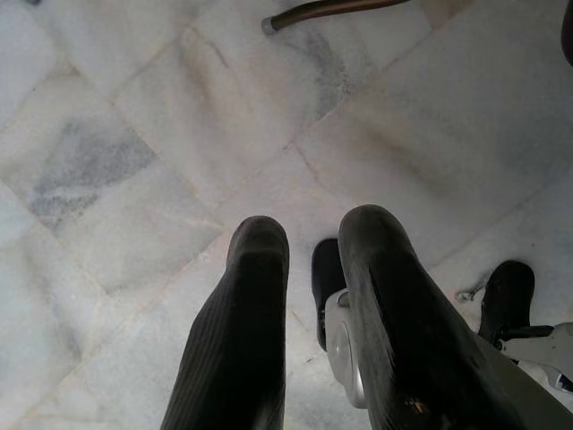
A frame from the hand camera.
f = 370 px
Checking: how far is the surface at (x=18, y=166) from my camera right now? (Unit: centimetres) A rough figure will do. 68 centimetres.
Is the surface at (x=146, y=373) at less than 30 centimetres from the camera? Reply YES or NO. NO.
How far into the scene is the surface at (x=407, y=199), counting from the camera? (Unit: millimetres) 639 millimetres.
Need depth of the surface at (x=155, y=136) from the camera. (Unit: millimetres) 663 millimetres.
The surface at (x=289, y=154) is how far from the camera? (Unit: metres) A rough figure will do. 0.65 metres.
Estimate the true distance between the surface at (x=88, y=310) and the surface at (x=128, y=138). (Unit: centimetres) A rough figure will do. 32 centimetres.
